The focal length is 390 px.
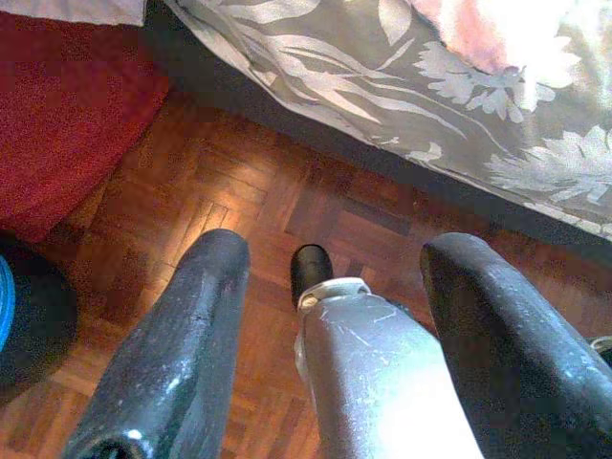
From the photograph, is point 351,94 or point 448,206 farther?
point 448,206

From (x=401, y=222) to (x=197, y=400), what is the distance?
2.147 ft

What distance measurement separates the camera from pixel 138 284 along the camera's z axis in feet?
2.140

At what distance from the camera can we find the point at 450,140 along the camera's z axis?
0.382m

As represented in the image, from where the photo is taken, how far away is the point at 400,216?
0.684m

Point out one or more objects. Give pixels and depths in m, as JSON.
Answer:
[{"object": "wooden floor", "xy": [144, 219], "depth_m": 0.655}]

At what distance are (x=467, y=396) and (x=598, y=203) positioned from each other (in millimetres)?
423

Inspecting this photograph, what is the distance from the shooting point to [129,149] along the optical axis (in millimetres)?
653

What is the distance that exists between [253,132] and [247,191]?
4.08 inches

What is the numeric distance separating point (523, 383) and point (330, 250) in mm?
614

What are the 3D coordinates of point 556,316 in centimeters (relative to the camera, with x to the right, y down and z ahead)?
(4.2, 1.5, 6.4)

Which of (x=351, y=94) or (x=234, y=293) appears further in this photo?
(x=351, y=94)

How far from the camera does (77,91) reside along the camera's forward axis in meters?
0.487

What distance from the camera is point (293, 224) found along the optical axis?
2.198 ft

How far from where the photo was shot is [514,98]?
290 millimetres

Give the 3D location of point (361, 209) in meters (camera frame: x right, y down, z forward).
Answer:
(0.099, -0.032, 0.680)

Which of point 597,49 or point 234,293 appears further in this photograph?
point 597,49

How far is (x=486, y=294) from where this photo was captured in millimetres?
72
